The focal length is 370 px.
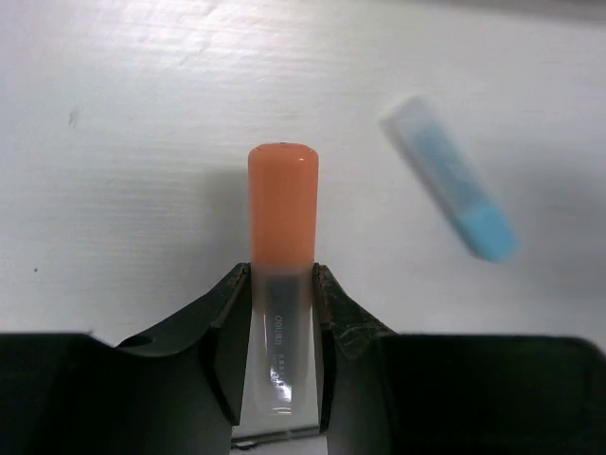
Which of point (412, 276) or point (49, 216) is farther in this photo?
point (412, 276)

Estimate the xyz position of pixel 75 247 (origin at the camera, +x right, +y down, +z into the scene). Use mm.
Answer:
(-112, 8, 187)

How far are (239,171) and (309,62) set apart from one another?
6.5 cm

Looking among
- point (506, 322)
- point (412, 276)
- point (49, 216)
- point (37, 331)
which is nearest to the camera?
point (49, 216)

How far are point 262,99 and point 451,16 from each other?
0.11 m

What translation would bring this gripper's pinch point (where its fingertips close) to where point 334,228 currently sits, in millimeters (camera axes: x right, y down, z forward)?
(28, -18, 66)

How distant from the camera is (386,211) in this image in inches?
8.65

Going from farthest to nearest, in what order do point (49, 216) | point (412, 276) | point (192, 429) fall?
point (412, 276) > point (49, 216) > point (192, 429)

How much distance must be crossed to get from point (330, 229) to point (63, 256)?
141mm

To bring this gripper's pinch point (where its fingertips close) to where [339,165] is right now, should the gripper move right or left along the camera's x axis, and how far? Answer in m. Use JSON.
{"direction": "right", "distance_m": 0.029}

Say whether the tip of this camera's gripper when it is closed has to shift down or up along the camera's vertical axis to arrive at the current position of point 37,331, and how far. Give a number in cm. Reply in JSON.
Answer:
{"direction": "down", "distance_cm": 3.8}

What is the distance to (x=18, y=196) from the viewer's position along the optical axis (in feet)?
0.57

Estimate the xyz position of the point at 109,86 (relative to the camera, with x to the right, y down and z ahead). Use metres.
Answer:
(-0.085, -0.066, 0.168)

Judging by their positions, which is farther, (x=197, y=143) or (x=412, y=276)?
(x=412, y=276)

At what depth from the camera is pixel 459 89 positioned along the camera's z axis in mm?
206

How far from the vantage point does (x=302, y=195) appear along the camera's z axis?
0.13 meters

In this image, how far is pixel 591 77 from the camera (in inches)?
8.76

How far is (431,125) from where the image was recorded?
209 millimetres

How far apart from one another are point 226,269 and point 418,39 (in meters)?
0.16

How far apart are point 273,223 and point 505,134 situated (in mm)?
171

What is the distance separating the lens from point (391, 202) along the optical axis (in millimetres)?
219

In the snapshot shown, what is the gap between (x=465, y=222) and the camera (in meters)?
0.23

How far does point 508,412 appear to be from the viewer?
0.03m

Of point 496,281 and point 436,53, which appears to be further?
point 496,281

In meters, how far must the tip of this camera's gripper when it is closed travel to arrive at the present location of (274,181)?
0.04

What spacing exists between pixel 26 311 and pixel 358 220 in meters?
0.18

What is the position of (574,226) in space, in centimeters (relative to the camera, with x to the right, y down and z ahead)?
(19.4, -0.4, 25.7)
